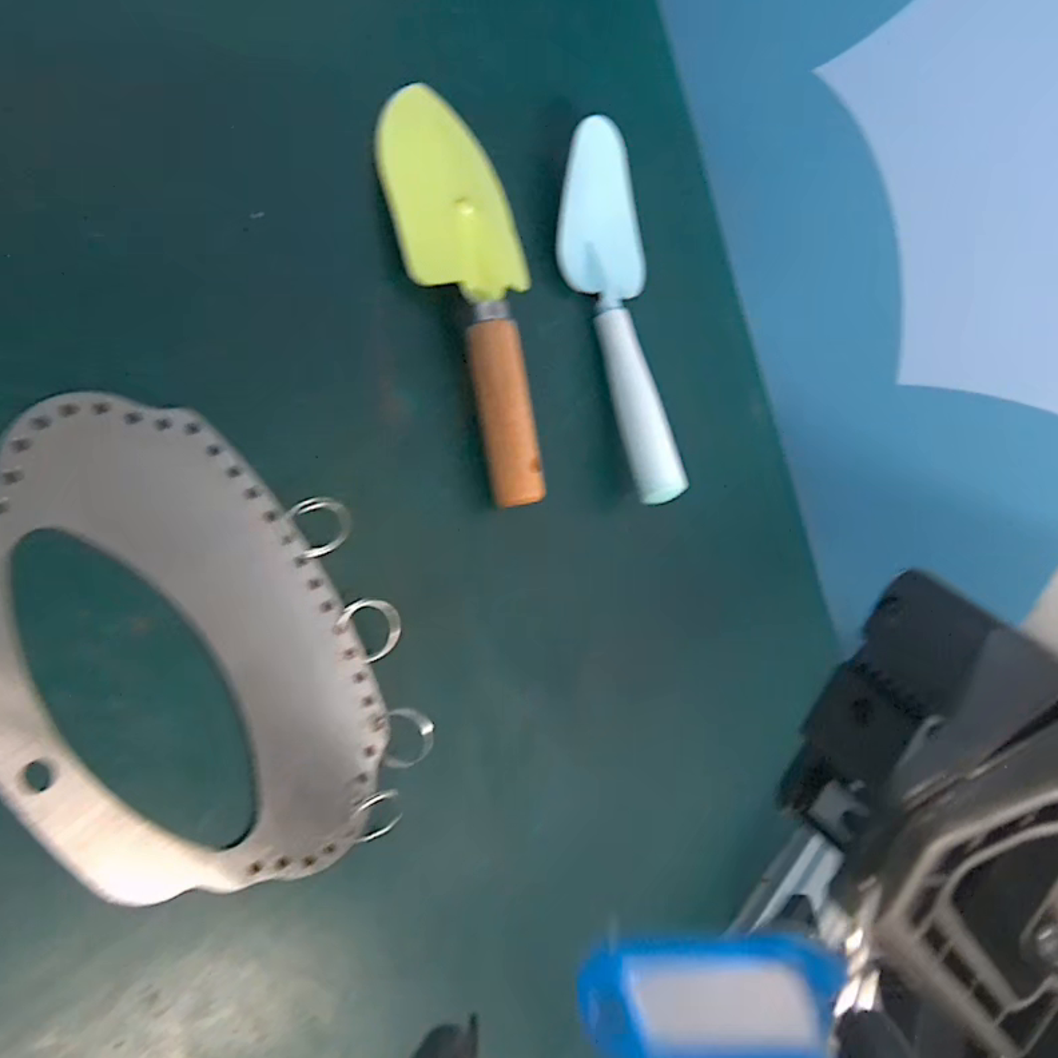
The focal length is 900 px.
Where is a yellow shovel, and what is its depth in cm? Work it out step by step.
Position in the image: (440, 181)
Endpoints: (410, 85), (538, 499)
Apparent size = √((538 − 410)² + (499 − 85)²) = 433 px
Real size ≈ 18.9 cm
Depth = focal length × real size ÷ apparent size = 900 × 18.9 ÷ 433 = 39.3 cm
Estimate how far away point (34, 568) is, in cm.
26.7
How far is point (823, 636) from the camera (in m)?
0.672
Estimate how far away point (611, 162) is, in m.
0.498
